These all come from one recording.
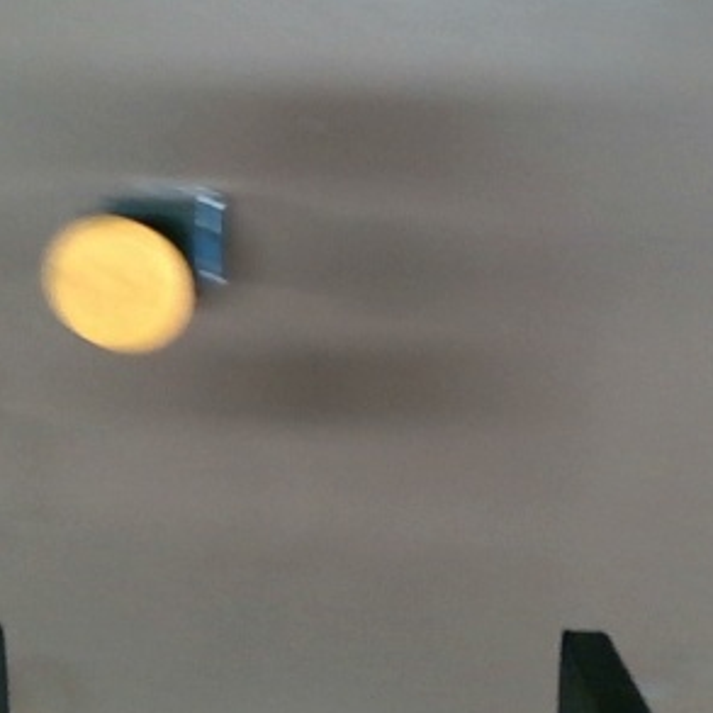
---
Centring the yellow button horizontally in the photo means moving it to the right.
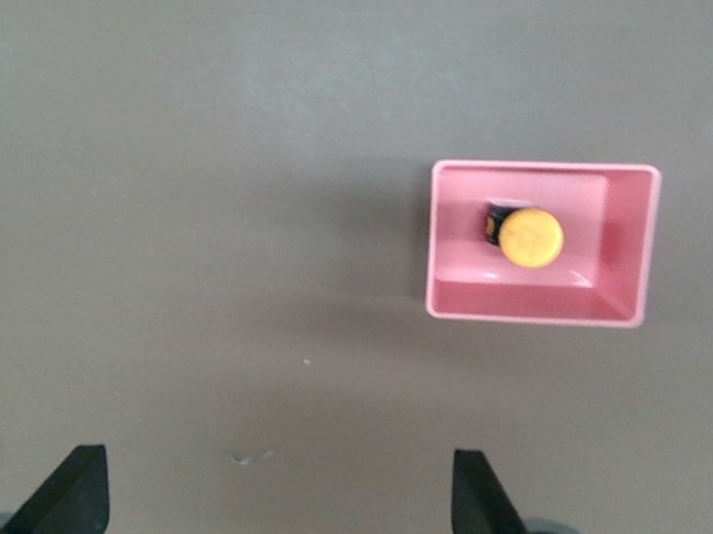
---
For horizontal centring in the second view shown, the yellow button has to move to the left.
